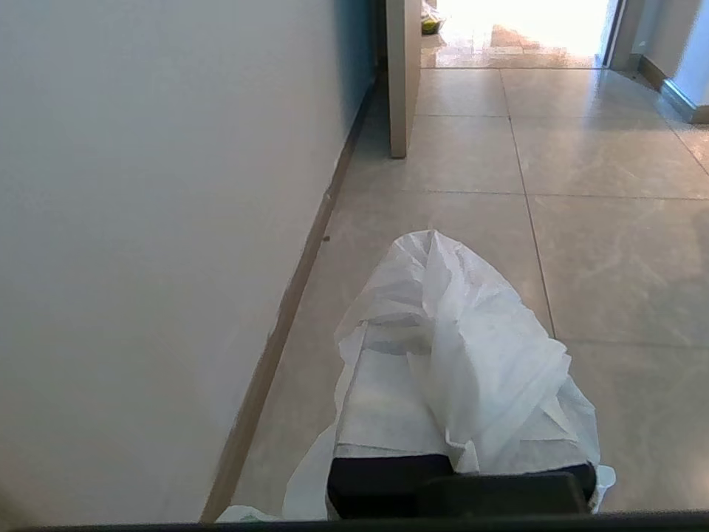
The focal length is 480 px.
(1) Estimate the distance that separates pixel (487,174) and pixel (268,346). Measure in inches. Leave out the unit.
Solution: 38.8
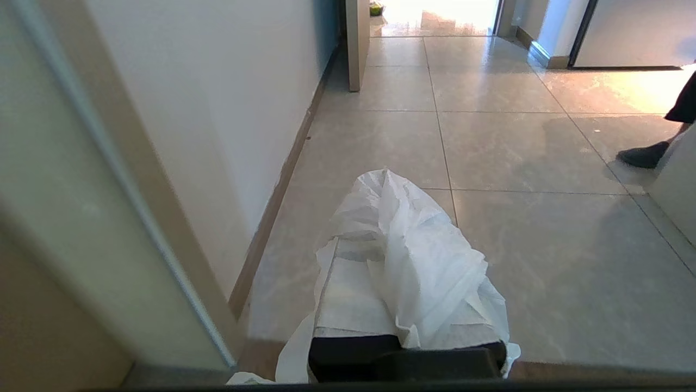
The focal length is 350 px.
(2) Estimate the distance that separates pixel (303,73) and pixel (443,46). Measure in inches. Leave out the unit.
Solution: 54.0
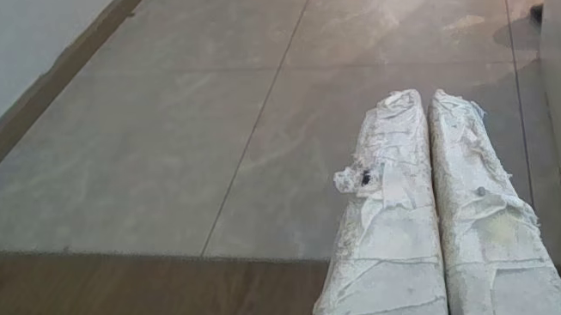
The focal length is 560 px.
(3) Estimate the distance that separates pixel (163,182) and pixel (8,16). Measure in inches. Leave out the unit.
Solution: 23.8
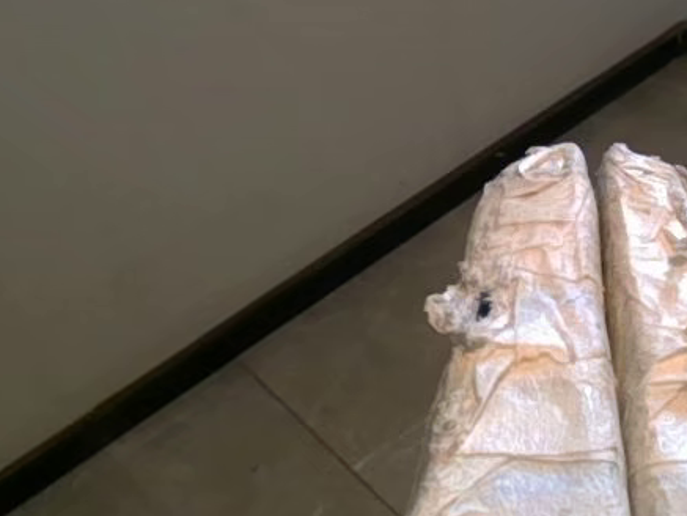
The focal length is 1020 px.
(4) Estimate the distance that separates pixel (326,210) and the black skirting seen at (282,301). Measure in inches. Leave out the unit.
Solution: 4.4
